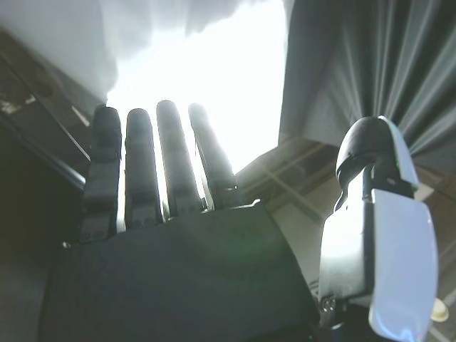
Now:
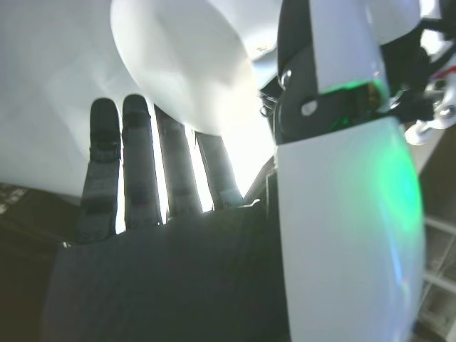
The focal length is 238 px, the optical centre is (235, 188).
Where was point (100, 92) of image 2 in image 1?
[166, 23]
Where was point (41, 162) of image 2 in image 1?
[89, 60]
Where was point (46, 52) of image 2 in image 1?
out of view
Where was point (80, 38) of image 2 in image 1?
out of view
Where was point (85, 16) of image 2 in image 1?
out of view
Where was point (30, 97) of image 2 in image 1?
out of view
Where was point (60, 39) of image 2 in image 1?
out of view
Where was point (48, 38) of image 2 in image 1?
out of view
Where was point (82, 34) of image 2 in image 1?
out of view
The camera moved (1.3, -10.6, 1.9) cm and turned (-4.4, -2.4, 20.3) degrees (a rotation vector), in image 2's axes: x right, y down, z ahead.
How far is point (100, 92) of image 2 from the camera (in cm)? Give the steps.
Same point in image 1: (166, 23)
Lens distortion: small
With the camera's turn undone = (166, 23) rotated by (4.4, 2.4, -20.3) degrees = (115, 32)
Disparity in y = 32 - 92 = -60 px
Pixels from centre = 32 - 188 = -156 px
Depth = (focal length × move down - pixels from centre × move ahead) / disparity = (238 × (-10.6) - (-156) × 1.9) / (-60) = (-2522.8 - (-296.4)) / (-60) = -2226.4 / (-60) = 37.1 cm
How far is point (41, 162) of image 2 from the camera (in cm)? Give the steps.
Same point in image 1: (89, 60)
Lens distortion: too large to triangulate
Depth by eye ≈ 36.1 cm
